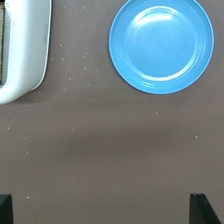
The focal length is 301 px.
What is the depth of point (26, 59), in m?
0.444
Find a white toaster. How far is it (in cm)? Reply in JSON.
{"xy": [29, 33], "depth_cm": 44.1}
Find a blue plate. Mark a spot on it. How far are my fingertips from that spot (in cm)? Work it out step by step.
Where the fingertips would meet: pixel (102, 200), depth ≈ 16.4 cm
Blue plate: pixel (161, 41), depth ≈ 58.4 cm
Ahead = object depth − fingertip depth = 58.4 − 16.4 = 42.0 cm
Right of the fingertips ≈ 8.9 cm
Down from the fingertips ≈ -15.1 cm
Straight-line distance = √(ahead² + right² + down²) = √(42.0² + 8.9² + (-15.1)²) = 45.5 cm
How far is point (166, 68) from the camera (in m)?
0.591
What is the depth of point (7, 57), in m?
0.429
